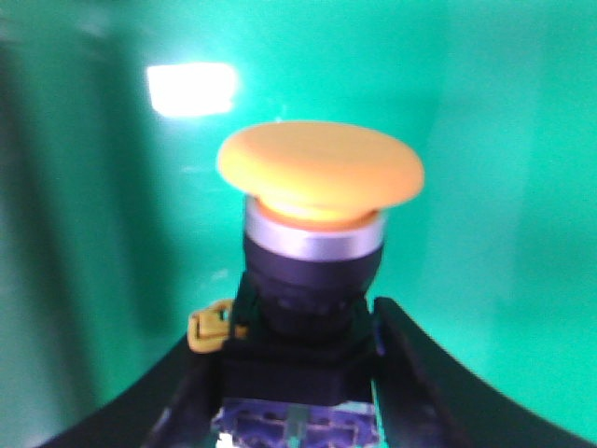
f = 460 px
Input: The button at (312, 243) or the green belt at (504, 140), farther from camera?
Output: the green belt
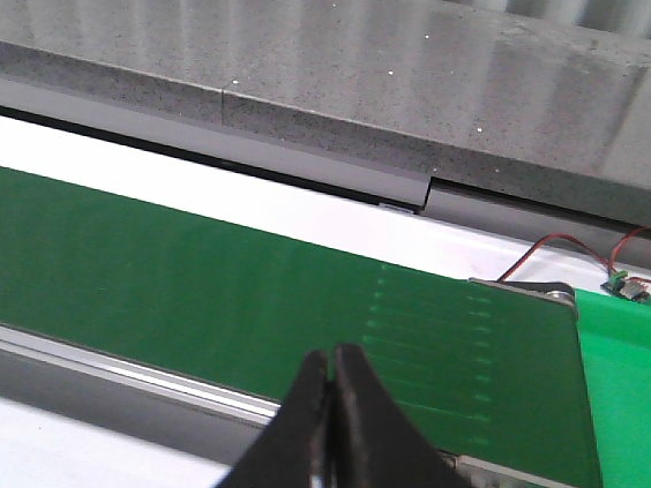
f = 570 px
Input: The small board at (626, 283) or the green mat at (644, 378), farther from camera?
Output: the small board
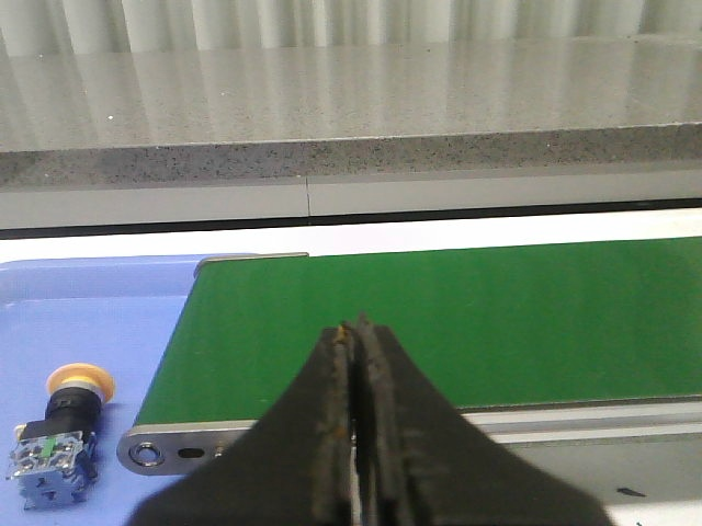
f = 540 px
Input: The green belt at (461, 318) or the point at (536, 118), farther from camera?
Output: the point at (536, 118)
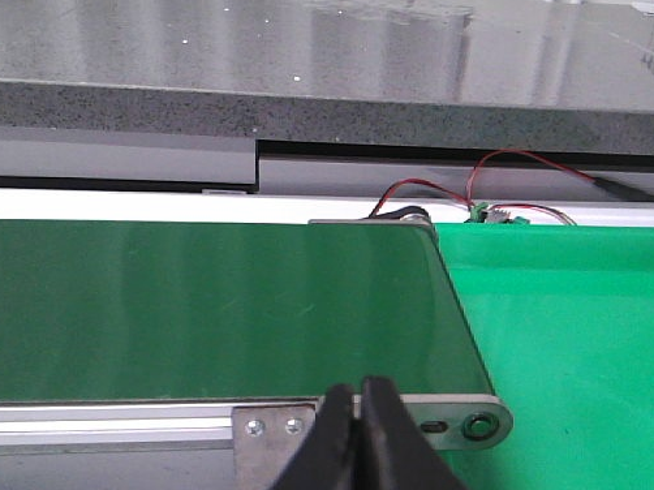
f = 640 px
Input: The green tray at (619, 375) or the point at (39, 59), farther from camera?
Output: the point at (39, 59)
